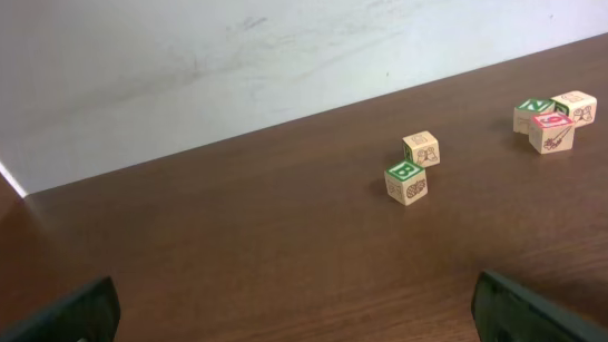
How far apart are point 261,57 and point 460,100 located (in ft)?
1.010

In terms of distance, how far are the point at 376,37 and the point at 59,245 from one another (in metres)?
0.551

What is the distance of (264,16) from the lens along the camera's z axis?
0.536 m

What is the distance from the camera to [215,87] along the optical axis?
589 millimetres

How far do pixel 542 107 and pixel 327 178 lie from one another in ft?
0.823

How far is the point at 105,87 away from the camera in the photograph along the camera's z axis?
1.905 feet

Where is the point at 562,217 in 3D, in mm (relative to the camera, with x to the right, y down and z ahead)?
(217, 39, 304)

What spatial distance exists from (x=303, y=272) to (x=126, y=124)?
451 millimetres

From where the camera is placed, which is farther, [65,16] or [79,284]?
[65,16]

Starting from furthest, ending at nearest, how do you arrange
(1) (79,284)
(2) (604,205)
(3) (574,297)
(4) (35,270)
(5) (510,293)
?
(4) (35,270), (1) (79,284), (2) (604,205), (3) (574,297), (5) (510,293)

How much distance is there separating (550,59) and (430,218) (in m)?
0.405

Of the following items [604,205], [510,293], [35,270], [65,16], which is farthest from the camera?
[65,16]

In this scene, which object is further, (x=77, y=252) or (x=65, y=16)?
(x=65, y=16)

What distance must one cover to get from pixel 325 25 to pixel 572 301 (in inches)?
18.07

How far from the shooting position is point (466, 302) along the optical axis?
0.265 meters

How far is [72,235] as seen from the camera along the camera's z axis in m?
0.499

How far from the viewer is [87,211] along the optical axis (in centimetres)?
55.0

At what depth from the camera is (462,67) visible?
0.598 meters

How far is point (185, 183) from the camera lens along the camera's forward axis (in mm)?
540

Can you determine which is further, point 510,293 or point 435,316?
point 435,316

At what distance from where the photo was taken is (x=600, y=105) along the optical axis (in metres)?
0.424

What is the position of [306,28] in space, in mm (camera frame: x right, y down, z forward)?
(4, -219, 550)

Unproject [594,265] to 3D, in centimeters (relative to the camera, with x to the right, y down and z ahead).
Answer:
(20.9, 6.8, 26.2)
